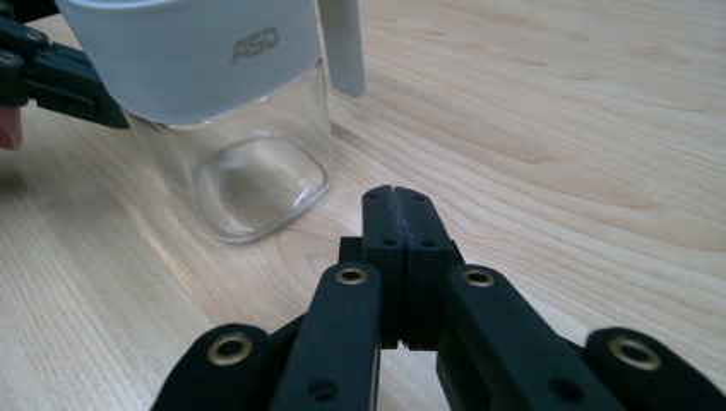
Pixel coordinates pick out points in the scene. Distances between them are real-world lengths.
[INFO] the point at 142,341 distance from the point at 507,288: 13.9 cm.
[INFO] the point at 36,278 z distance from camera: 16.4 cm.
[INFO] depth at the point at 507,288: 6.9 cm.
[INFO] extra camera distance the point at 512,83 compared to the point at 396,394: 12.9 cm.
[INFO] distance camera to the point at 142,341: 14.3 cm.
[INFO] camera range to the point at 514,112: 23.4 cm.
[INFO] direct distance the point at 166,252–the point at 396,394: 11.9 cm.
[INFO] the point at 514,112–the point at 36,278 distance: 26.6 cm.
